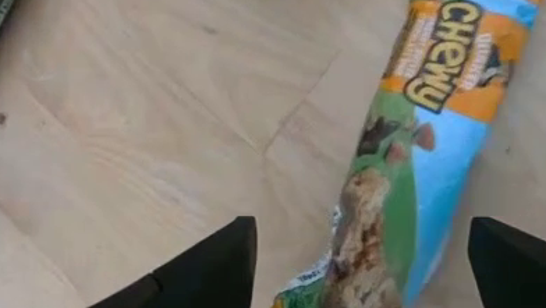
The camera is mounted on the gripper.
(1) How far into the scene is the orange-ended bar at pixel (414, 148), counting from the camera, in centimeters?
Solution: 12.2 cm
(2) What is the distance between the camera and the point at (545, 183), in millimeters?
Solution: 127 mm
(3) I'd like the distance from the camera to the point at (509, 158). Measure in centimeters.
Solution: 13.1 cm
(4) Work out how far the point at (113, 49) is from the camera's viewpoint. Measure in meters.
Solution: 0.195 m
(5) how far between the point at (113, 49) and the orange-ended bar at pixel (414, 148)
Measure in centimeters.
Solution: 13.4 cm
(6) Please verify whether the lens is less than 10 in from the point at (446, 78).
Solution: yes
